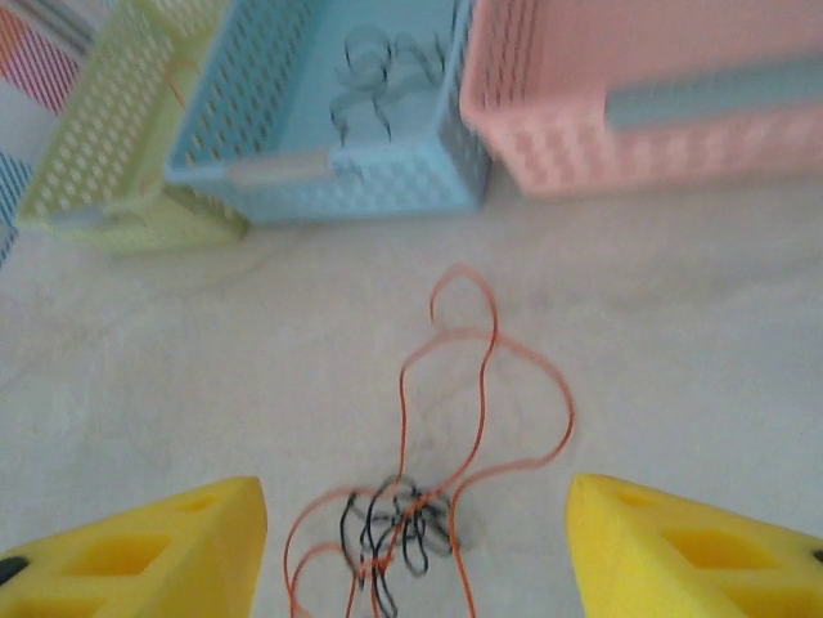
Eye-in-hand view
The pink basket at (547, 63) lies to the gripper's right.
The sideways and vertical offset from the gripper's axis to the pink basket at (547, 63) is 0.09m to the right and 0.07m up.
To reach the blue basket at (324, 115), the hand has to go left.
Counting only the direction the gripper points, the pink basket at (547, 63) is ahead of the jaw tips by 0.29m.
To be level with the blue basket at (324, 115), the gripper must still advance 0.37m.
